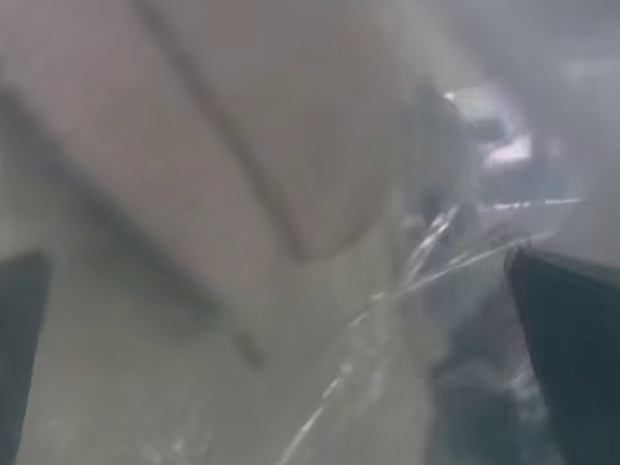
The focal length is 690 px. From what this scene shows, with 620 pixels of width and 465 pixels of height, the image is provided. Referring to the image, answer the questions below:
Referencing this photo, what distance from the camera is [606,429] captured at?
8.3cm

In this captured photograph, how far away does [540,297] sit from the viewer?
0.096 meters

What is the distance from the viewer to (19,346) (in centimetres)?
8.4

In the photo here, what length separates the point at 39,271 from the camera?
9.1cm

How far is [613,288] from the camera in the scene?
3.33 inches

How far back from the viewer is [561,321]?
0.091 m
